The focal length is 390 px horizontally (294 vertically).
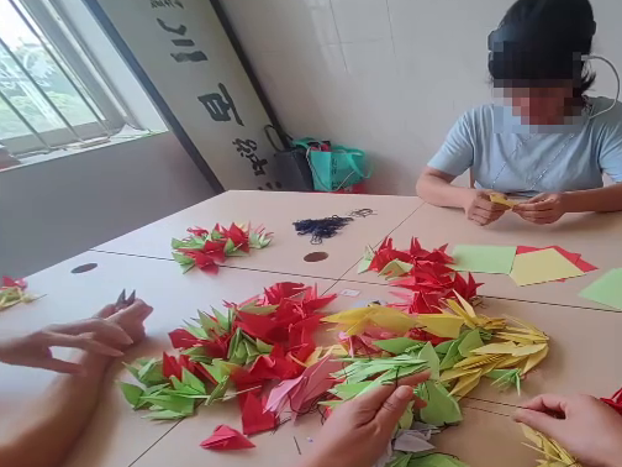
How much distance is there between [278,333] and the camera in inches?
22.30

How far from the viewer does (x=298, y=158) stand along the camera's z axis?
236.5cm

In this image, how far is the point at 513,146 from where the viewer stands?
95.0 cm

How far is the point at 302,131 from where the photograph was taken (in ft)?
8.00

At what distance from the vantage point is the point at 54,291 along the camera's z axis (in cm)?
101.4

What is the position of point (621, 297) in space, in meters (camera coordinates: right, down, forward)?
(0.457, 0.112, 0.474)

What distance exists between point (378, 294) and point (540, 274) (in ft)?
0.95

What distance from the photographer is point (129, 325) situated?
686mm

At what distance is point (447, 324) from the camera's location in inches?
18.07

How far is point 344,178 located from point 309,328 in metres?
1.78

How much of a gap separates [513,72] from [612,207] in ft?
1.31

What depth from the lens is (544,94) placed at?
0.80m

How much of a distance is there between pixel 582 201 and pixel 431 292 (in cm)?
46.5

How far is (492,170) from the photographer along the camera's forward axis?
99.4 centimetres

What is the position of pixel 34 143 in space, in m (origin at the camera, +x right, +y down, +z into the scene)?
(-0.956, -0.386, 1.928)

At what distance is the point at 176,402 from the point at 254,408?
11.5 centimetres

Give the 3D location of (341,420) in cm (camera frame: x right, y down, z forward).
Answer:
(1.9, 20.2, 29.3)
